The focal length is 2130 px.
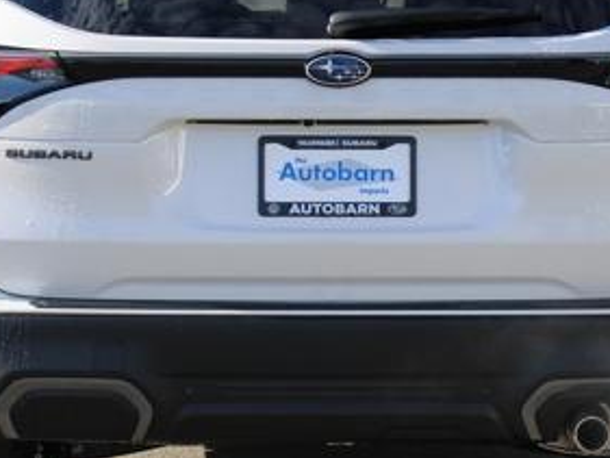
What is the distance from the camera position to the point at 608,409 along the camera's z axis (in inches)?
190

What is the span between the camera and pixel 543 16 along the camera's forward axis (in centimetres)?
485

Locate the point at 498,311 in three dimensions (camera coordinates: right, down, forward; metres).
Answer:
(0.43, 0.18, 4.74)

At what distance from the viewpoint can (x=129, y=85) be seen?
15.6ft

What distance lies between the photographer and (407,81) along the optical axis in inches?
186

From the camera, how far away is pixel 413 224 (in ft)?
15.6

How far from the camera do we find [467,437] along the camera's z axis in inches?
190

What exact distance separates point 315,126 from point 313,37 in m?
0.20

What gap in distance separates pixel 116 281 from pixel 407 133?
0.73 meters

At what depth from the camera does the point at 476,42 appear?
15.6 ft

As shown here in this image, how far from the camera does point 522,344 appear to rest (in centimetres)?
473

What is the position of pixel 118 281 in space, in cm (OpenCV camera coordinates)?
(-42, 12, 478)

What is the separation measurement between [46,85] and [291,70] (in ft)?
1.83

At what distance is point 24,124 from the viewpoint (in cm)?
482

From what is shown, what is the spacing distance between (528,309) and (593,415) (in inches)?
11.7

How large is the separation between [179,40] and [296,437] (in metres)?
0.93

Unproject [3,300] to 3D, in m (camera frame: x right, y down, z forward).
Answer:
(-0.68, 0.16, 4.84)

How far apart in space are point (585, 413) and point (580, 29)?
0.87 meters
